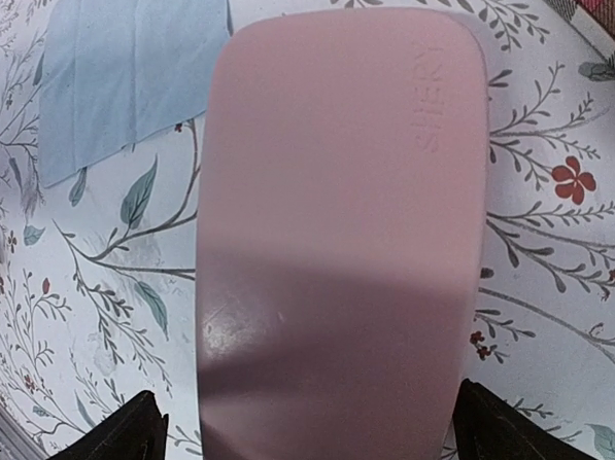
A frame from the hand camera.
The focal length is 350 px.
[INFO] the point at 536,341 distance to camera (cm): 9
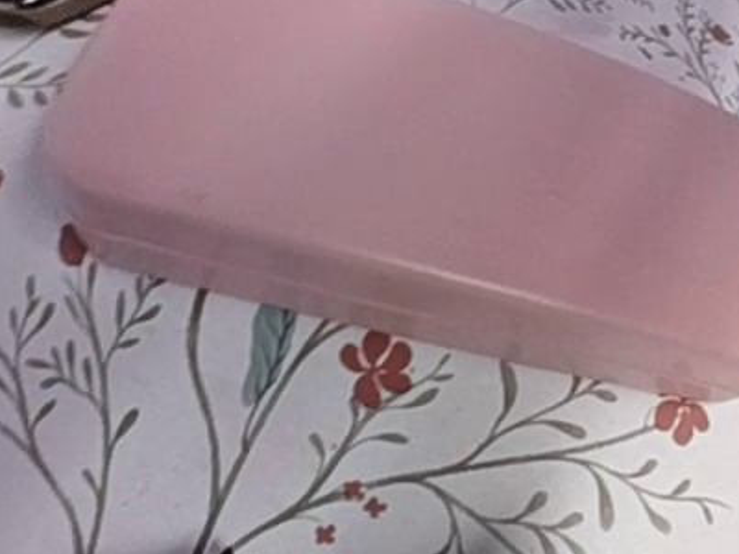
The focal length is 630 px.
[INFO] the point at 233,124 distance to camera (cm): 10
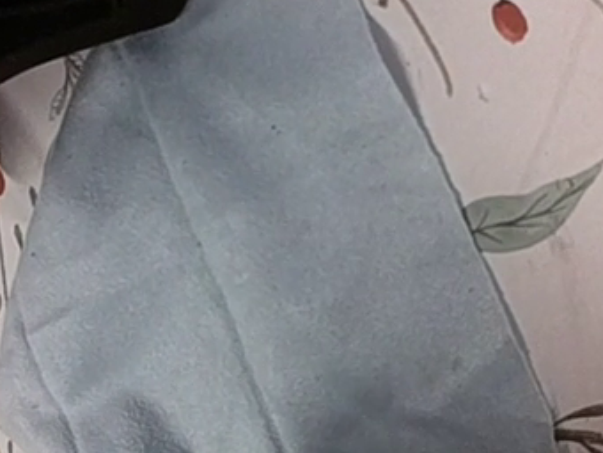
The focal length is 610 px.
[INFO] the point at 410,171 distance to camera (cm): 10
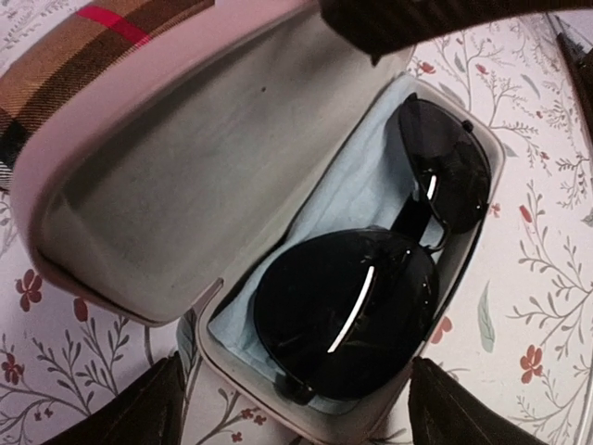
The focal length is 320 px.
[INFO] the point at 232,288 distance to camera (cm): 10
